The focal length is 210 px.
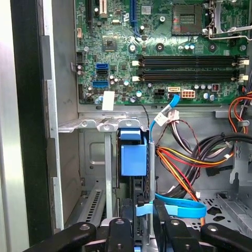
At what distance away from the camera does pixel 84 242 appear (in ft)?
0.32

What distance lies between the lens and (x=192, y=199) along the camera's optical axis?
26.0cm

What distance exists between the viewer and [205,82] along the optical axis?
30.1cm

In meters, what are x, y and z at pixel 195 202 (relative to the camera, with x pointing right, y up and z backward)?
(0.073, -0.080, -0.213)

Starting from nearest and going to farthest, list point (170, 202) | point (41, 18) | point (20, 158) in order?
point (41, 18) < point (170, 202) < point (20, 158)

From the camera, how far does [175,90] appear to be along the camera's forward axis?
0.975ft

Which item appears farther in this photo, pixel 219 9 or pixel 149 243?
pixel 219 9

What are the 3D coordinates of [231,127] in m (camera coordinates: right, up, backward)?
(0.154, -0.003, -0.299)

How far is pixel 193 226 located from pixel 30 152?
21.4cm

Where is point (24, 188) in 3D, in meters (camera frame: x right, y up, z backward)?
(-0.080, -0.049, -0.162)

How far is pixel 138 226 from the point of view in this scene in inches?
7.38

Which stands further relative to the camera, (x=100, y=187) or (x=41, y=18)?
(x=100, y=187)

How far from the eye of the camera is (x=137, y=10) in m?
0.29

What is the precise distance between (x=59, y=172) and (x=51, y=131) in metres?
0.04

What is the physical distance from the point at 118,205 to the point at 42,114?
101mm

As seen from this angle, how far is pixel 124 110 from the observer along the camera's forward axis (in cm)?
31.6

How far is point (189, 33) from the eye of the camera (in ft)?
0.96

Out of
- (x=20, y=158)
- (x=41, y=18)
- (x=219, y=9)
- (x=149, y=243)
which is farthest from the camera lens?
(x=20, y=158)

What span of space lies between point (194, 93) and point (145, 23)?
12.2 cm

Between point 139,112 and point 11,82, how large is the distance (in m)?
0.21

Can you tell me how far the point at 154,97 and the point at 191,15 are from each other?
0.13 meters

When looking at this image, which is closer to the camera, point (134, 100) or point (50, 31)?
point (50, 31)

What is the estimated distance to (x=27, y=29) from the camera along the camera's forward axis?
14.7cm
